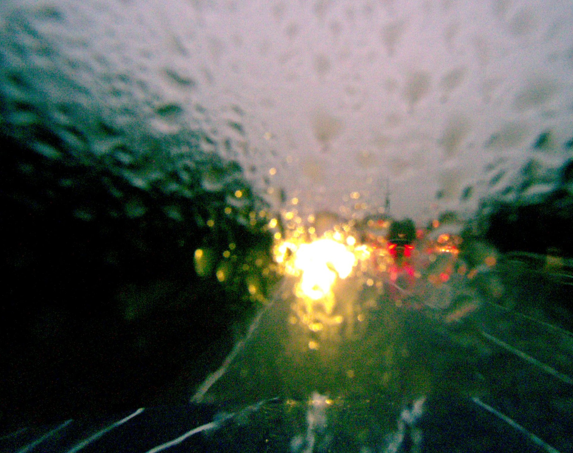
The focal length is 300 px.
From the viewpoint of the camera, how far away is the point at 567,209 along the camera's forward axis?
59.8ft

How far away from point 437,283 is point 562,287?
3.78m

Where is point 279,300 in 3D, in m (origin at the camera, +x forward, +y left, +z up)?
(8.94, 0.21, -2.23)

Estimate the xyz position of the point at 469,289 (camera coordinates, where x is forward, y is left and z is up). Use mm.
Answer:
(9024, -5874, -2019)

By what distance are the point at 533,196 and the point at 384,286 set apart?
22.2m

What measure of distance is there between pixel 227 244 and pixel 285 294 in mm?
14979

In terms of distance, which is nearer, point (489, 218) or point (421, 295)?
point (421, 295)

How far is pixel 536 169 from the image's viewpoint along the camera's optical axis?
2385cm

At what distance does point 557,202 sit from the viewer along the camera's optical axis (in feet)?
62.3

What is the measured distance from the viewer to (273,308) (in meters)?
7.90

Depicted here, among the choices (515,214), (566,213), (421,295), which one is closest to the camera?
(421,295)

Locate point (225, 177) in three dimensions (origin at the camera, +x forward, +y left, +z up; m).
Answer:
(48.37, 9.25, 7.27)

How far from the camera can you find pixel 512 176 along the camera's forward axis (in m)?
24.8

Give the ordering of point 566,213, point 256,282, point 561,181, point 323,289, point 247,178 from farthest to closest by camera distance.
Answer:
point 247,178, point 561,181, point 566,213, point 256,282, point 323,289

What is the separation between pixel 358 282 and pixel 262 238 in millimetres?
26601

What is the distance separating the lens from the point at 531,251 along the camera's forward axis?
71.1ft

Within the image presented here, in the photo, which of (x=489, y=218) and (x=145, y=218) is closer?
(x=145, y=218)

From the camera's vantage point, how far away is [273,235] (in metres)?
52.9

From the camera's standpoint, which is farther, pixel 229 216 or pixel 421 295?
pixel 229 216

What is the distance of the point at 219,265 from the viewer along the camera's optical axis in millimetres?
22094

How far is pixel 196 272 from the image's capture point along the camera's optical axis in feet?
61.1

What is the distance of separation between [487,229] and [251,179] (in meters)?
51.6

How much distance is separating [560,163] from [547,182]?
5192 millimetres
